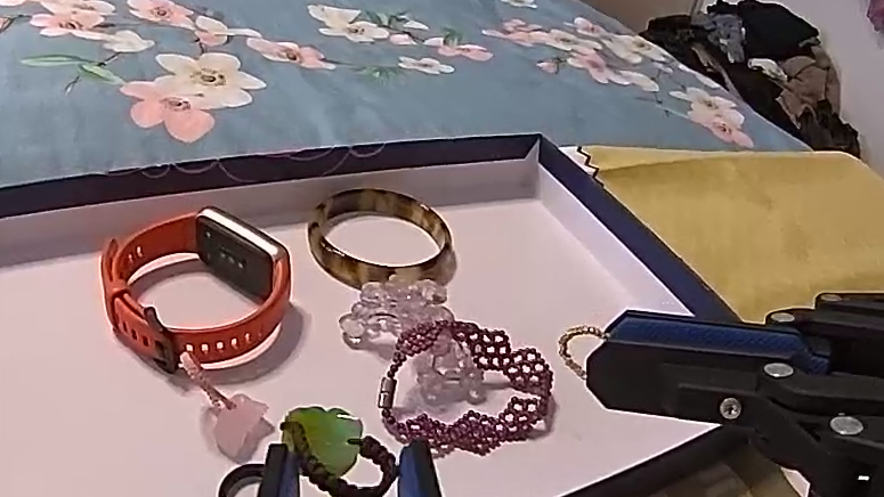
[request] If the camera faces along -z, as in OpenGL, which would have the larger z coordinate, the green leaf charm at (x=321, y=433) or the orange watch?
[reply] the green leaf charm
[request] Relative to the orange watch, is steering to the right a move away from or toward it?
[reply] away from
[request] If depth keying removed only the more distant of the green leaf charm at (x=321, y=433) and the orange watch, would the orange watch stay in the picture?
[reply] no
